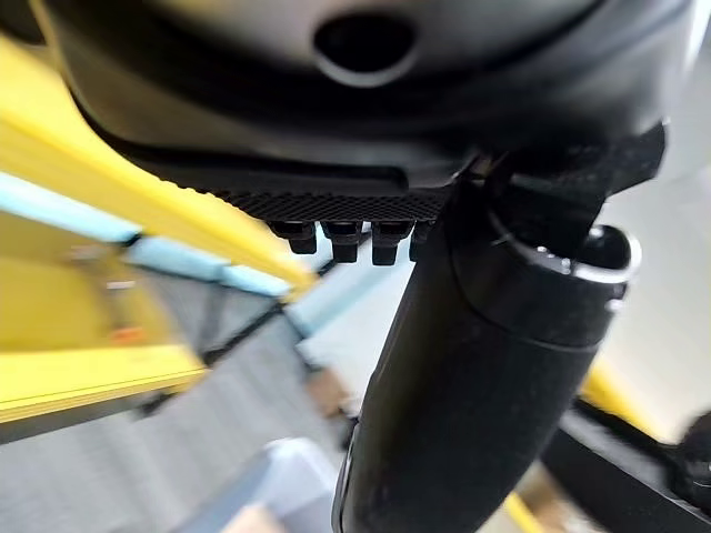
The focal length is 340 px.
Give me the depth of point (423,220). Its depth is about 9.6 cm.
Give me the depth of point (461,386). Its depth is about 7.1 cm.
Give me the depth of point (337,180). Its depth is about 6.2 cm.
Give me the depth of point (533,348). Its depth is about 6.3 cm.
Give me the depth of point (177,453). Its depth is about 108.8 cm.
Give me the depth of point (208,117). Its depth is about 5.2 cm.
